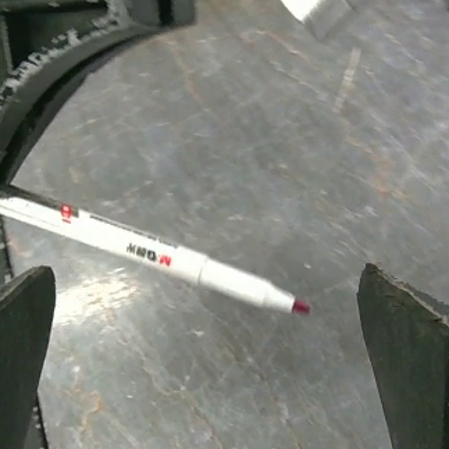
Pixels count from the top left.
### How far are you from the pink-capped marker at pixel [59, 218]? Measure from the fingertips. Tell me briefly.
Close to 5.7cm.

